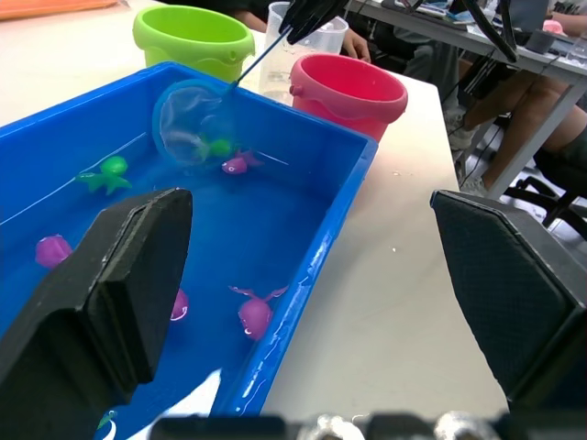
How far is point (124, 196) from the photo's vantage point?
0.27 meters

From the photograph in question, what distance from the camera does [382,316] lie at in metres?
0.25

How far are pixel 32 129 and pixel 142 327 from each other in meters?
0.20

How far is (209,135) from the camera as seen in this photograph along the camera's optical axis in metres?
0.31

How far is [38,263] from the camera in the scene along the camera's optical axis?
0.21 meters

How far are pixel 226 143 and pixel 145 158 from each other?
0.221 ft

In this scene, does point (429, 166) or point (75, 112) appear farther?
point (429, 166)

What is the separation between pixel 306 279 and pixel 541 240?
117 mm

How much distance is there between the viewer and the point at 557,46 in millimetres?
1093

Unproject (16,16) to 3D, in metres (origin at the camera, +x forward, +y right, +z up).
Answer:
(0.511, -0.386, 0.282)

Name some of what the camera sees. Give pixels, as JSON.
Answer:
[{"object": "clear cup", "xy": [307, 50]}, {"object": "seated person", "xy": [514, 102]}]

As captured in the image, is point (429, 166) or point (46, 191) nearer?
point (46, 191)

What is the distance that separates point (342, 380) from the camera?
0.21 metres

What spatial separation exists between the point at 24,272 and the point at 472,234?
0.23m

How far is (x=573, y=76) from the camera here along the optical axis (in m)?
1.02

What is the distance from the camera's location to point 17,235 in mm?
209

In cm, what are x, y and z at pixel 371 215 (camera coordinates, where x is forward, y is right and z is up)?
(34.5, 7.6, 0.1)

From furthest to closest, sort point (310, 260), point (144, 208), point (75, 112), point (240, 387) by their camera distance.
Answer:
point (75, 112) → point (310, 260) → point (240, 387) → point (144, 208)
